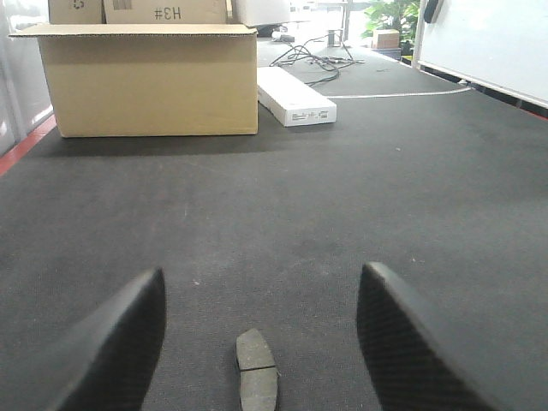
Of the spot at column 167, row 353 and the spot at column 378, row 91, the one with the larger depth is the spot at column 378, row 91.
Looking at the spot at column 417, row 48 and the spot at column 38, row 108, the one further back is the spot at column 417, row 48.
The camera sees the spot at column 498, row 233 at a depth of 55.4 cm.
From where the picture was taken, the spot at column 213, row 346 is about 41.3 cm away.
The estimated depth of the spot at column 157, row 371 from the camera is 38.4 cm.
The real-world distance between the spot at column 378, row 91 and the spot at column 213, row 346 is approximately 118.2 cm.
